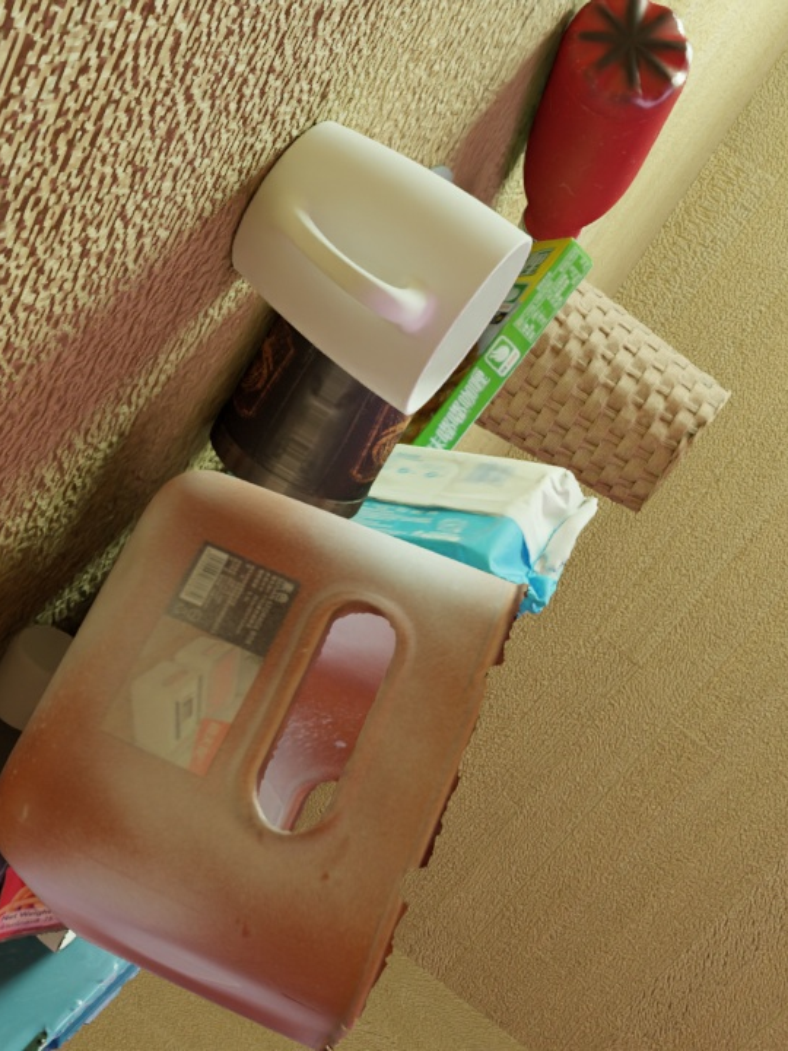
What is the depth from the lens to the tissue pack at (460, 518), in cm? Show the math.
Opposite edges: (389, 455), (570, 556)
Actual span across the view ≈ 10.6 cm
Span in pixels = √((570 − 389)² + (556 − 455)²) = 207 px
Focal length ≈ 1340 px
Distance from the camera = focal length × actual span ÷ span in pixels = 1340 × 10.6 ÷ 207 = 68.6 cm
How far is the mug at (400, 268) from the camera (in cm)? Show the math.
Opposite edges: (262, 181), (481, 335)
Actual span across the view ≈ 9.9 cm
Span in pixels = √((481 − 262)² + (335 − 181)²) = 268 px
Distance from the camera = focal length × actual span ÷ span in pixels = 1340 × 9.9 ÷ 268 = 49.5 cm
